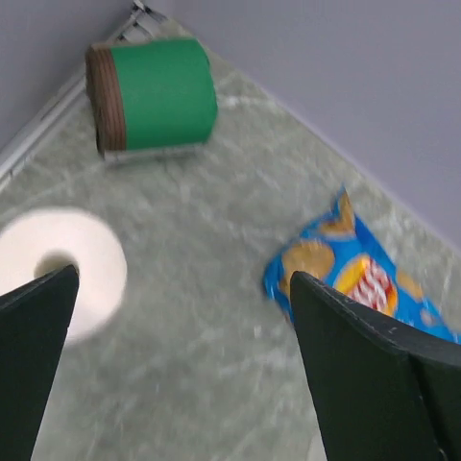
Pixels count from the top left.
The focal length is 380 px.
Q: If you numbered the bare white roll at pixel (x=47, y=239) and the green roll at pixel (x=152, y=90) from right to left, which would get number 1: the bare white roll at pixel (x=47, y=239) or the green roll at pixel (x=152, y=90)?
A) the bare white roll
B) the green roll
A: B
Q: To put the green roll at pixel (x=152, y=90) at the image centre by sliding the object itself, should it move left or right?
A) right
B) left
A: A
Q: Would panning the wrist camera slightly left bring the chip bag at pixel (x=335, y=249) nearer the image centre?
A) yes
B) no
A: B
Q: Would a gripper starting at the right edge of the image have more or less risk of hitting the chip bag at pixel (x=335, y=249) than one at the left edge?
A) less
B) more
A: B
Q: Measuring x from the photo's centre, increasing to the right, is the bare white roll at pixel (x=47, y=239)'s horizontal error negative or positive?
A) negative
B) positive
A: A
